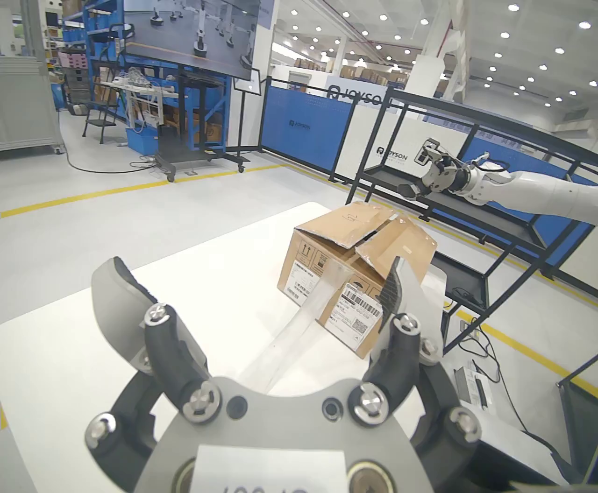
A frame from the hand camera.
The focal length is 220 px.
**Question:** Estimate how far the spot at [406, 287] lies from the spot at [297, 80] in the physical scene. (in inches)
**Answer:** about 176.1 in

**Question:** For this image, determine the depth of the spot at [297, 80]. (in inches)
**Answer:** about 140.7 in

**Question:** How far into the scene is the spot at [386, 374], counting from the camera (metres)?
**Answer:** about 0.063 m

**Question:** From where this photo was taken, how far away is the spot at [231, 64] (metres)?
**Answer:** about 2.399 m

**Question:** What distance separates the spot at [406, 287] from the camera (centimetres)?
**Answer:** about 10.1 cm

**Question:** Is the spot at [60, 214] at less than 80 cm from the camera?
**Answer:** no

